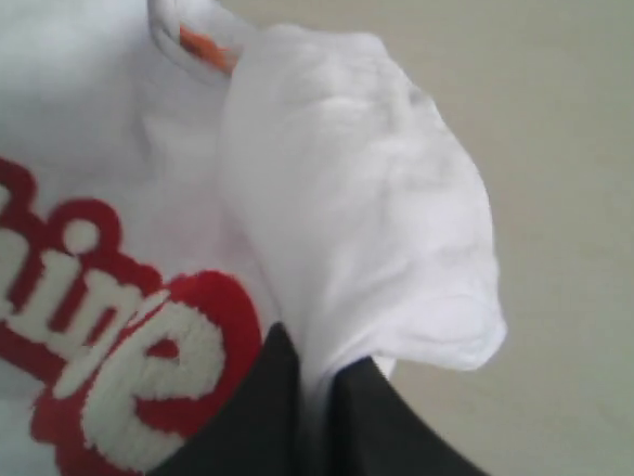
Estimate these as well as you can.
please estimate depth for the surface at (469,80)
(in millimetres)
273
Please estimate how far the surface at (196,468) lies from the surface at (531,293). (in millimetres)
212
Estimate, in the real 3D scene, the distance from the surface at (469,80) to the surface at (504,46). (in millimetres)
27
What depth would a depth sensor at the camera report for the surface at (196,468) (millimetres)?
66
